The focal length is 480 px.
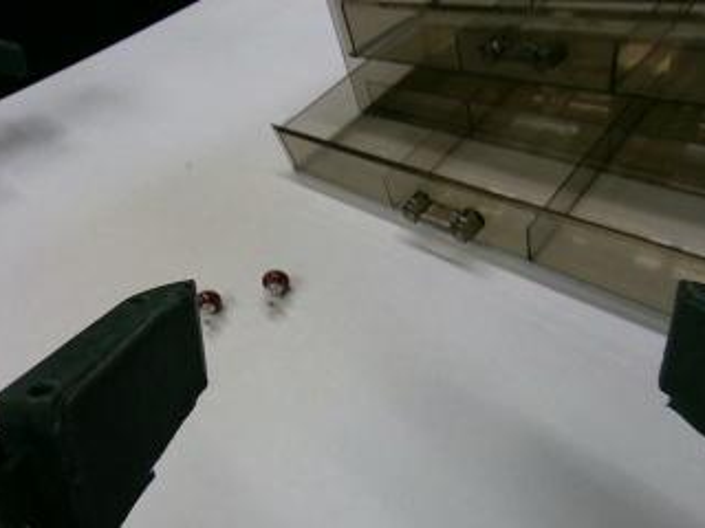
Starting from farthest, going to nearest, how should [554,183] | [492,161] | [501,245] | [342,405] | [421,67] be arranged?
[421,67]
[492,161]
[554,183]
[501,245]
[342,405]

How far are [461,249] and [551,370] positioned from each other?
6.5cm

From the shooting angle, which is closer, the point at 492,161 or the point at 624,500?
the point at 624,500

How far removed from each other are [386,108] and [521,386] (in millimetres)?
197

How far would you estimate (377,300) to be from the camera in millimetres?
190

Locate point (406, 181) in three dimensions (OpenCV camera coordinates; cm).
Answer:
(2.3, -3.4, 19.9)

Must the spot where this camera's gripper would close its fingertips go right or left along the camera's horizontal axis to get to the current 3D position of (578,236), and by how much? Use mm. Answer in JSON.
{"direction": "right", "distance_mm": 57}

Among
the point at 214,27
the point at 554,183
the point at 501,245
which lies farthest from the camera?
the point at 214,27

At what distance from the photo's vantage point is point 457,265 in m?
0.190

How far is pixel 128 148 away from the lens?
36.7 cm

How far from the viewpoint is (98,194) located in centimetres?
32.6

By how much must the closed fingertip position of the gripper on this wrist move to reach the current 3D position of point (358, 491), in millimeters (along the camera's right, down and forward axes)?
(-15, 60, 28)

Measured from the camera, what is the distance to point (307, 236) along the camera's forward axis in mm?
231

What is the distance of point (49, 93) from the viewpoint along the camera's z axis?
53.3 centimetres

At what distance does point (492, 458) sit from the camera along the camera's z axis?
0.134 metres

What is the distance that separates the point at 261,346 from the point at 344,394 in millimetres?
44

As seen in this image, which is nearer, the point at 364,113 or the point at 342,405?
the point at 342,405

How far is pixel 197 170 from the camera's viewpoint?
310 mm

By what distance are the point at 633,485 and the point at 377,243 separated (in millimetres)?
131

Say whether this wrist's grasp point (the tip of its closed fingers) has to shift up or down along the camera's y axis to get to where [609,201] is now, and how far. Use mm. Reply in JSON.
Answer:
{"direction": "up", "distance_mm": 32}

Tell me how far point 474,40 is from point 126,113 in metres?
0.330

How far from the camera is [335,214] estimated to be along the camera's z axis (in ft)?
0.777

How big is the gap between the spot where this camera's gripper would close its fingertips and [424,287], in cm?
7.6

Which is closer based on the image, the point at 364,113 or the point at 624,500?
the point at 624,500

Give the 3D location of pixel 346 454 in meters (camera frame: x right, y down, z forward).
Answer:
(-0.001, 0.059, 0.149)

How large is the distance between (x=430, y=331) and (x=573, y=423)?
56mm

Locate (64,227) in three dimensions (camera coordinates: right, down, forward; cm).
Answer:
(-17.6, -2.2, 30.6)
